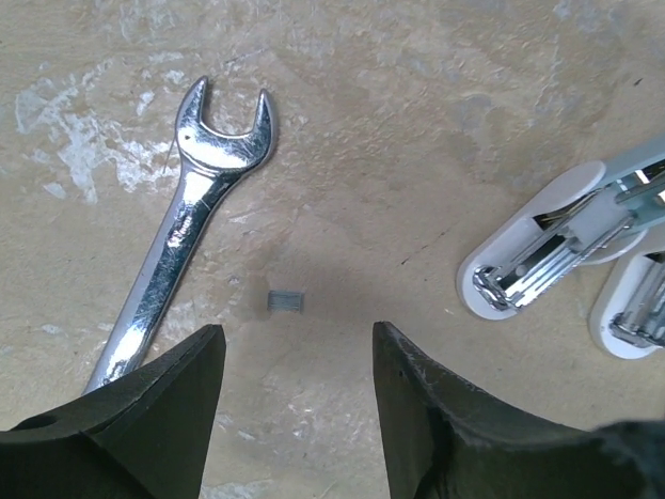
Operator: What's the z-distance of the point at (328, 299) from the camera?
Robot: about 0.176 meters
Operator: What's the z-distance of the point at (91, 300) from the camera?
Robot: about 0.171 meters
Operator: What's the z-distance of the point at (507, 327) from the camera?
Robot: about 0.181 meters
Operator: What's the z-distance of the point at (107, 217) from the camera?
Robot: about 0.167 meters
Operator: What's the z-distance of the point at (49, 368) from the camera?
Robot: about 0.173 meters
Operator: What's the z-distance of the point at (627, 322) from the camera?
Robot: about 0.173 meters
